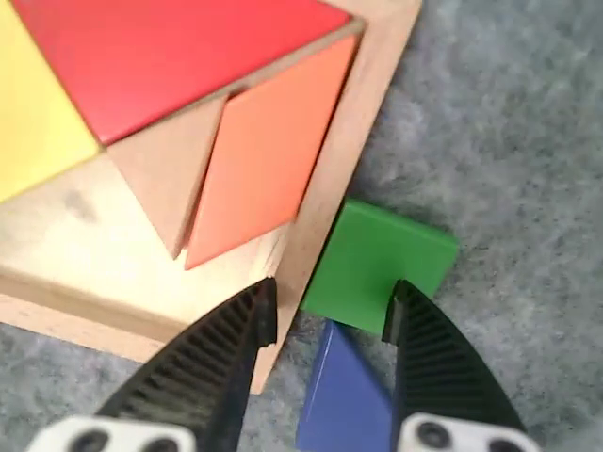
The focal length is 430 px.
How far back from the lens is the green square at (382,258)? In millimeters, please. About 118 millimetres.
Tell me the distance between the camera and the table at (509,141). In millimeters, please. About 116 millimetres.
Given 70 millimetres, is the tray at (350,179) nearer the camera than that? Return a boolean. False
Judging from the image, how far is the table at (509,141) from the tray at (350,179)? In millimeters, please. About 45 millimetres.
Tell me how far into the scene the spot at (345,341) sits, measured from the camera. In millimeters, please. About 130 millimetres.
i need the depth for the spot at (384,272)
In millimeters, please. About 119 millimetres.
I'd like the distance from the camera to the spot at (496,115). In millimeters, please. About 114 millimetres.
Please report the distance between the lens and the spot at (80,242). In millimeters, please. About 127 millimetres.
